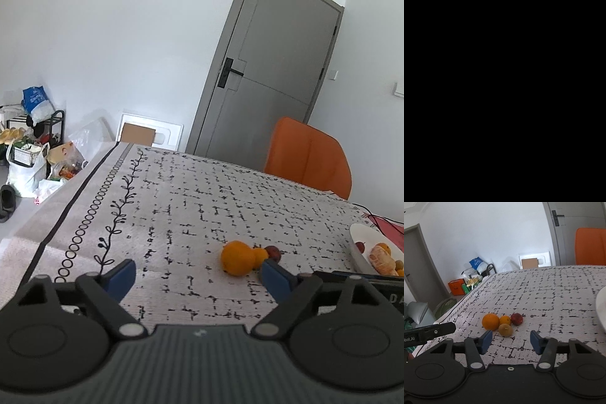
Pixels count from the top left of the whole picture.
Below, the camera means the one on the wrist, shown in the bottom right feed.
> How far does the tablecloth at [546, 295] lie from the point of view of this shot (metres)?
That's 0.29 m.
> How far is the tablecloth at [546, 295] to pixel [452, 350] (metres)?
About 0.26 m.
> Estimate the real-world distance between pixel [437, 254] and pixel [460, 256]. Give it in metres.
0.75 m
> State how much farther from the camera pixel [478, 230] is than pixel [515, 327]. Give it in metres.
Depth difference is 1.38 m.
> Is pixel [447, 263] in excess of 1 m from the lens? Yes or no?
Yes.
> What's the z-distance of pixel [460, 256] from the camera (metres)?
I'd say 2.06 m.
